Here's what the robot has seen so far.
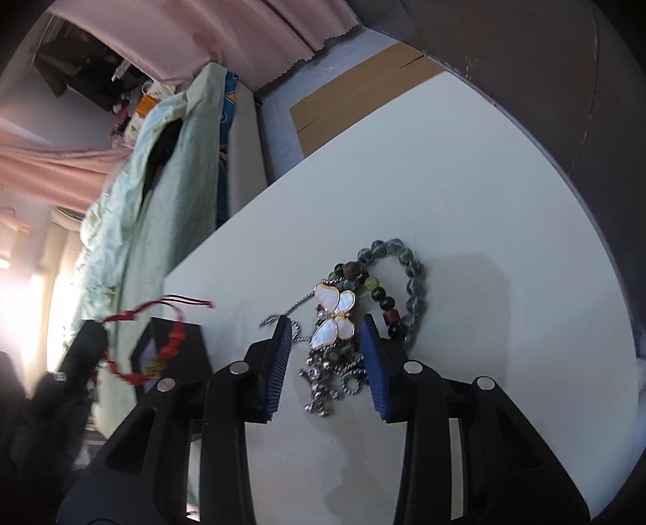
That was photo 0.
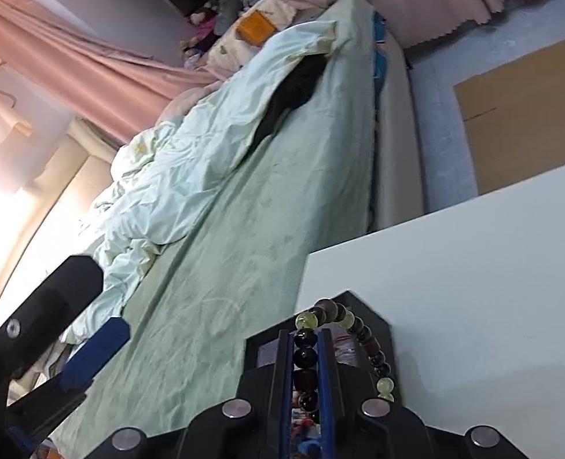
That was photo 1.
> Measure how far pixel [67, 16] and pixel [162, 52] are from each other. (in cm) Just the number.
72.7
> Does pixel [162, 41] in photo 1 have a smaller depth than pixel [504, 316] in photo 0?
no
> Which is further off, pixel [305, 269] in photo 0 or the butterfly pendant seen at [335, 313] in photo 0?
pixel [305, 269] in photo 0
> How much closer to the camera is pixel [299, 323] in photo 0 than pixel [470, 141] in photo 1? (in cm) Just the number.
77.0
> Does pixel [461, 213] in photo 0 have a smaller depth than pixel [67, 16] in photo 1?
yes
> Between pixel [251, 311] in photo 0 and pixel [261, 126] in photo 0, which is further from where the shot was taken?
pixel [261, 126] in photo 0
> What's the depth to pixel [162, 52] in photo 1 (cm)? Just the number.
203.8
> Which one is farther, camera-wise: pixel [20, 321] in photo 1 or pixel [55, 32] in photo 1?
pixel [55, 32] in photo 1
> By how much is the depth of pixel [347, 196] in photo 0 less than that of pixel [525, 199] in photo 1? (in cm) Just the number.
5.5
